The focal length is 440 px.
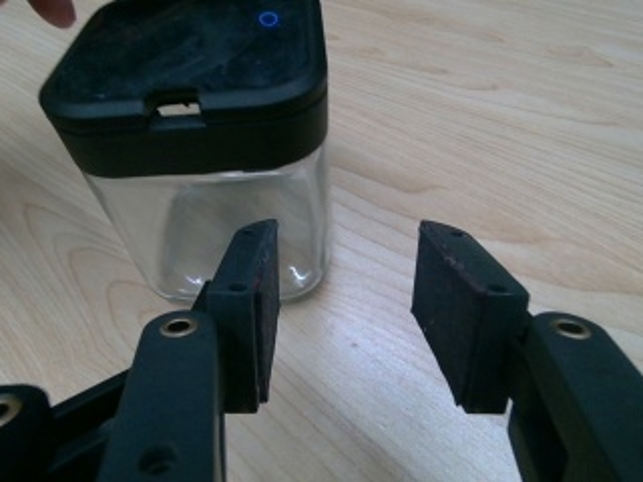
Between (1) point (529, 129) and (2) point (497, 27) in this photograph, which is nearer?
(1) point (529, 129)

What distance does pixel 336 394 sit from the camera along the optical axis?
141mm

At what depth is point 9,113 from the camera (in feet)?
0.853

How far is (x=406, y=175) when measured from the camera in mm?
209

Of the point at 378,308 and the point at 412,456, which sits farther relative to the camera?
the point at 378,308

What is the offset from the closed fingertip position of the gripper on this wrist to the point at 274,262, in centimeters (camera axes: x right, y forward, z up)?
(-1.7, -1.4, 0.4)

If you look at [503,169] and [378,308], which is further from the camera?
[503,169]

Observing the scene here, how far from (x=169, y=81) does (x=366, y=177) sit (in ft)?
0.400

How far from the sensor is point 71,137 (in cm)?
10.2

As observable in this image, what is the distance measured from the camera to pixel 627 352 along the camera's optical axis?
0.482 ft

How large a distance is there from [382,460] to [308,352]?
4.2 centimetres

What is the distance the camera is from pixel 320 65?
0.107 m

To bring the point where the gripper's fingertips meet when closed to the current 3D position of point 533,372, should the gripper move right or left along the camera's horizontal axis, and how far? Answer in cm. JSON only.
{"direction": "right", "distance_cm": 2.6}

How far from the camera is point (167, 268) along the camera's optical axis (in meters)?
0.149

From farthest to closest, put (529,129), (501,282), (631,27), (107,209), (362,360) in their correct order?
1. (631,27)
2. (529,129)
3. (362,360)
4. (107,209)
5. (501,282)

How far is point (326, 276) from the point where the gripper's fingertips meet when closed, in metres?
0.060

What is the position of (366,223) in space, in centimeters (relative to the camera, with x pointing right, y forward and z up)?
(1.9, 18.9, 0.7)

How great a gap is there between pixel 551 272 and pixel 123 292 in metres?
0.167

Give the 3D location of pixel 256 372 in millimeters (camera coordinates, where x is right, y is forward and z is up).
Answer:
(-12, 77, -23)

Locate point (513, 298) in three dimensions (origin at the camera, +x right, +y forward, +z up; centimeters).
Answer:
(3.2, 7.4, -1.0)

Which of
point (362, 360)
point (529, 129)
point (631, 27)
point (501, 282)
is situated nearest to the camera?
point (501, 282)

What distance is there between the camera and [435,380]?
0.469ft

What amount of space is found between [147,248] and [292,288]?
0.171 feet

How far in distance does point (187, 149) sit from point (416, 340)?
99mm

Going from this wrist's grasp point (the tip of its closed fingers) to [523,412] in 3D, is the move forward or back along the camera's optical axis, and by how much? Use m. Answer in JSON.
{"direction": "back", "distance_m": 0.043}

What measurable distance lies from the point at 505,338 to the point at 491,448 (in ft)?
0.236

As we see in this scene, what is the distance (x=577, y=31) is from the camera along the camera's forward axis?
29.8cm
